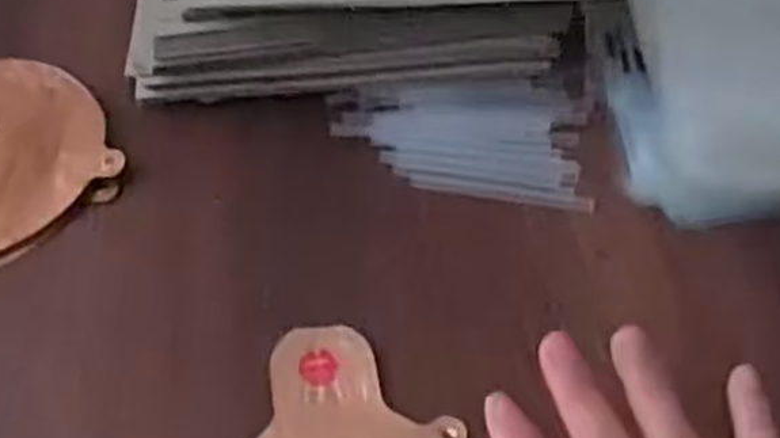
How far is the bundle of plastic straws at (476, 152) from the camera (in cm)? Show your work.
Edge pixels: (327, 102), (578, 137)
Actual size ≈ 11.5 cm
Size in pixels = sqrt((578 - 327)^2 + (137 - 102)^2) = 253 px
Focal length ≈ 1020 px
Distance from the camera = focal length * actual size / size in pixels = 1020 * 11.5 / 253 = 46.4 cm
